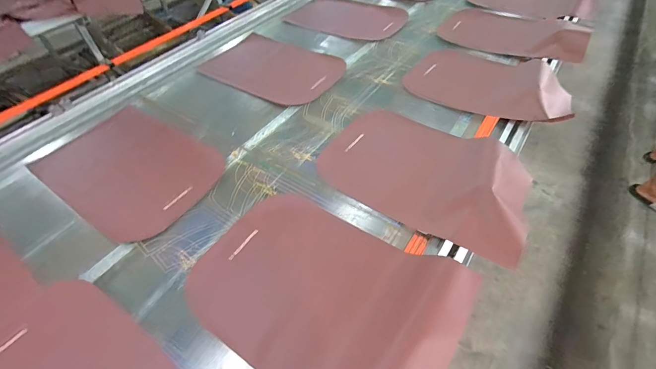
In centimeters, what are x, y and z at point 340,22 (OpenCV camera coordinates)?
(7.4, -95.2, 190.0)

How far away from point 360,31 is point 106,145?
1.490m

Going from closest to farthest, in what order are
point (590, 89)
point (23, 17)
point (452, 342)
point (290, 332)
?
point (452, 342), point (290, 332), point (23, 17), point (590, 89)

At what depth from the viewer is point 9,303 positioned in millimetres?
724

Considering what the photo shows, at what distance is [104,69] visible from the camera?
2.077m

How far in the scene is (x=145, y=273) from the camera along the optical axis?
774 millimetres

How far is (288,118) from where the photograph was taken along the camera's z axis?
1.129 m

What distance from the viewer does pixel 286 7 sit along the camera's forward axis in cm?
169.5

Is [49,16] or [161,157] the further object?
[49,16]

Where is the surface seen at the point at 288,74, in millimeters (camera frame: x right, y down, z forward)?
(-180, -505, 1478)

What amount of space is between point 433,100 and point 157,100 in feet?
3.570

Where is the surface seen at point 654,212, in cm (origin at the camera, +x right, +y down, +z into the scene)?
(159.9, 13.5, 158.3)

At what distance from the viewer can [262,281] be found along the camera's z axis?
767mm

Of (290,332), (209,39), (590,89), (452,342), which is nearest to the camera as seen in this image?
(452,342)

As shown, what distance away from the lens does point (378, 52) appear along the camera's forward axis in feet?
4.392

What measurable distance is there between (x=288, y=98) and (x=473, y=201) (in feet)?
3.274

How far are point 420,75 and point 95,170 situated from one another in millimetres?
1198

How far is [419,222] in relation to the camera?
0.830m

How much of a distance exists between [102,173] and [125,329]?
0.559 metres

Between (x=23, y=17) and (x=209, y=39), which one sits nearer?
(x=209, y=39)

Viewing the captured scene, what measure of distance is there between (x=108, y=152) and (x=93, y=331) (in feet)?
1.935

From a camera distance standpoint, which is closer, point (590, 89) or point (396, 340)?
point (396, 340)

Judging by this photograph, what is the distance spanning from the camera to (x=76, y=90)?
6.540 feet
